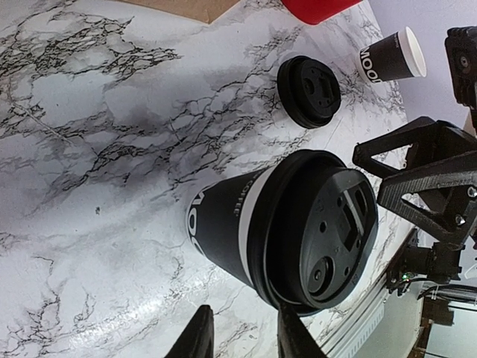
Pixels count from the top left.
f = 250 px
Which sits closer to the frame's right border: the open black cup or the flat black lid? the open black cup
Would 'it's to the left of the flat black lid' be a correct hint for locating the open black cup in this photo? no
